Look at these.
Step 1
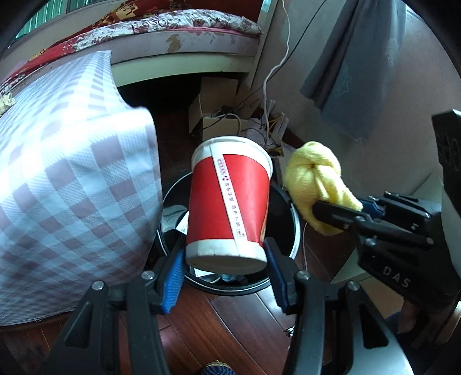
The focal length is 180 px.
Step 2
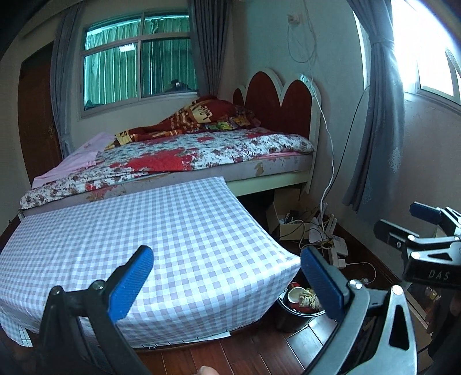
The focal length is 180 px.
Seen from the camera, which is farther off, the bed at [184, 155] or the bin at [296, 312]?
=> bed
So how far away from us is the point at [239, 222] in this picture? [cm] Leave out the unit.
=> 48.3
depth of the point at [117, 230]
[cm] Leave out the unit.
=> 46.5
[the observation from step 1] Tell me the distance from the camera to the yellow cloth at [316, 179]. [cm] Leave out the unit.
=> 13.5
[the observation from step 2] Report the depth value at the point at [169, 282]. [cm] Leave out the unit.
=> 31.8
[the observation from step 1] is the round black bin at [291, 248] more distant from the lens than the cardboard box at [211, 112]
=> No
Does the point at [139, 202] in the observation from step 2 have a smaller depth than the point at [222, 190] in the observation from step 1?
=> No
